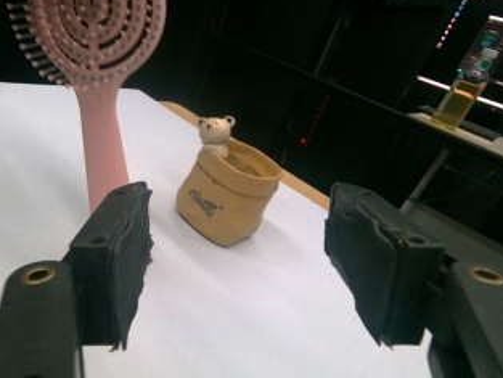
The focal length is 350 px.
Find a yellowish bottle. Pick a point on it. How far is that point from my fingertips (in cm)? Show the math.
Where the fingertips would meet: pixel (237, 205), depth ≈ 11.2 cm
Yellowish bottle: pixel (470, 84), depth ≈ 106.7 cm
Ahead = object depth - fingertip depth = 106.7 - 11.2 = 95.5 cm
Right of the fingertips ≈ 79.3 cm
Down from the fingertips ≈ -31.6 cm
Distance = sqrt(ahead^2 + right^2 + down^2) = sqrt(95.5^2 + 79.3^2 + (-31.6)^2) = 128.1 cm
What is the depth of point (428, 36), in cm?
136.5
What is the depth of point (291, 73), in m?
1.251
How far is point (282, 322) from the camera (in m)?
0.262
